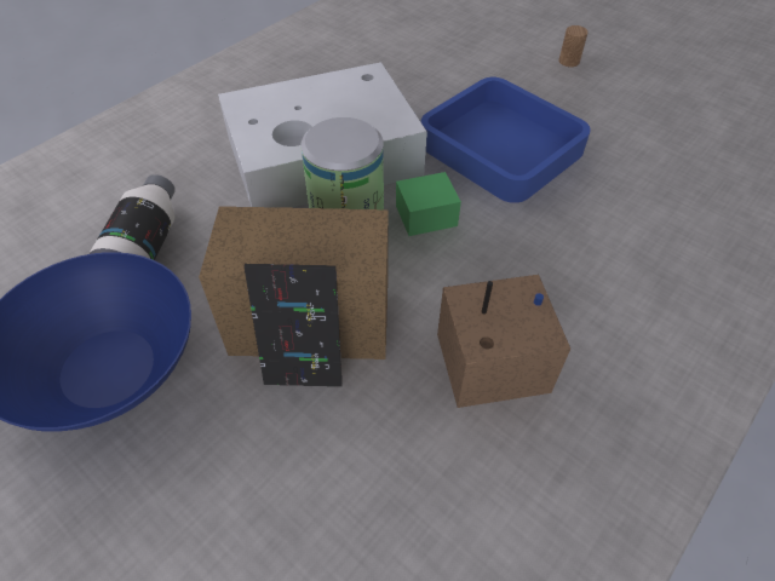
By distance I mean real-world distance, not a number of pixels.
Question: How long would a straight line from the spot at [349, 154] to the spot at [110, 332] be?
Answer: roughly 10.4 inches

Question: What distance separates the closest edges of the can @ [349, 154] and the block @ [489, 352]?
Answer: roughly 4.9 inches

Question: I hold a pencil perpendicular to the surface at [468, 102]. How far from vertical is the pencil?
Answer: roughly 89 degrees

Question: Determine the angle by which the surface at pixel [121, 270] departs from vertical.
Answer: roughly 31 degrees

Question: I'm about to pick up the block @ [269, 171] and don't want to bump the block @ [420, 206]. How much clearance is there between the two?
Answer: roughly 1.4 inches

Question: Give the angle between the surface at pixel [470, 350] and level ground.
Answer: roughly 1 degree

